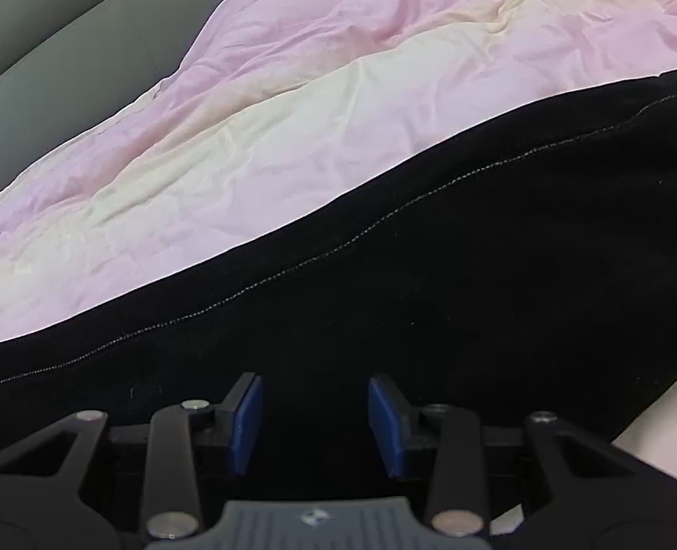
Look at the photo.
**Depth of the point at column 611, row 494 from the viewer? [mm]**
59 millimeters

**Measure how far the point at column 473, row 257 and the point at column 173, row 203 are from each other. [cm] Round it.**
35 centimeters

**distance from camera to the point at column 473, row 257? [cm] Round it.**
22 centimeters

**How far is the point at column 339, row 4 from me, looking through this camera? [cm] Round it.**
64 centimeters

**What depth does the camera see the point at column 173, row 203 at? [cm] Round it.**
47 centimeters

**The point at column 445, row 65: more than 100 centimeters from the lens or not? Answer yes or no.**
No

